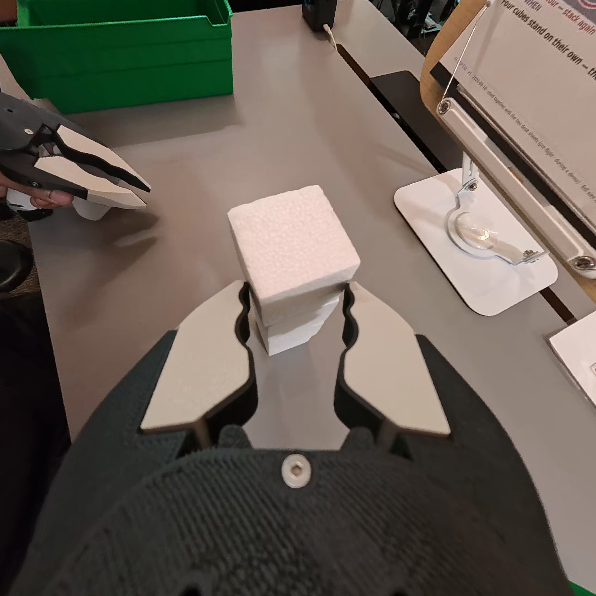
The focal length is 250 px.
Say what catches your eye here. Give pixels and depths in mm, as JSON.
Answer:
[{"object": "white card", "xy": [577, 354], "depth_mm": 321}, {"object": "grey table", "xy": [180, 290], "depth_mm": 303}, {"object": "top foam cube", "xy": [290, 238], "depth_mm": 111}, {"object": "green bin", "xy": [129, 64], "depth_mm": 348}]

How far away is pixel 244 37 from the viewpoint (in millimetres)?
495

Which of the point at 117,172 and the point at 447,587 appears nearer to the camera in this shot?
the point at 447,587

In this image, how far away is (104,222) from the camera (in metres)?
0.325

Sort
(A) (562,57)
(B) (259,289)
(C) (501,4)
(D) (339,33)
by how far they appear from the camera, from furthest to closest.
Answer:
(D) (339,33), (C) (501,4), (A) (562,57), (B) (259,289)

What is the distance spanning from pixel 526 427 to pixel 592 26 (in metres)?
0.362

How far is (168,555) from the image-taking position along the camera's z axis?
4.0 cm

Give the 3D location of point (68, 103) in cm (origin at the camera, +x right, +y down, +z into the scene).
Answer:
(-33.8, -28.6, 36.8)

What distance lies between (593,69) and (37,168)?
46.3cm

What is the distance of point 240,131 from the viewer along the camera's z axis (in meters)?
0.405

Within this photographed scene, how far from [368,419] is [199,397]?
0.047m

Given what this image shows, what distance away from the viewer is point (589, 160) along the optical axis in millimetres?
191

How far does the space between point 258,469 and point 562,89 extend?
32.5 centimetres

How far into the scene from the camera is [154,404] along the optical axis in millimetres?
66

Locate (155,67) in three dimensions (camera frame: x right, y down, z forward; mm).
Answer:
(-206, -334, 362)

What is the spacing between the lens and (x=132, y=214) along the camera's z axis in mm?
333

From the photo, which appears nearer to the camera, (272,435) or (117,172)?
(272,435)

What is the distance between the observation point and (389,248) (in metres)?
0.354
